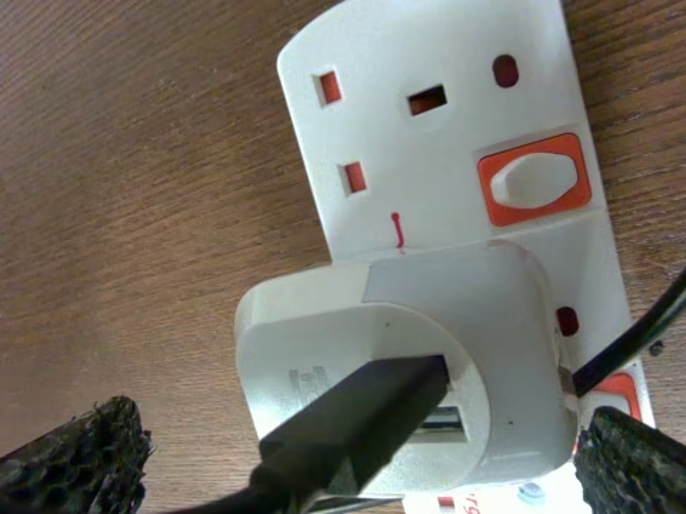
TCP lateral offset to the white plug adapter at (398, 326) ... 5 mm right
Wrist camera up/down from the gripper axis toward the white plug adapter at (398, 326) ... Up
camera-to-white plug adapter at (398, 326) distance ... 79 mm
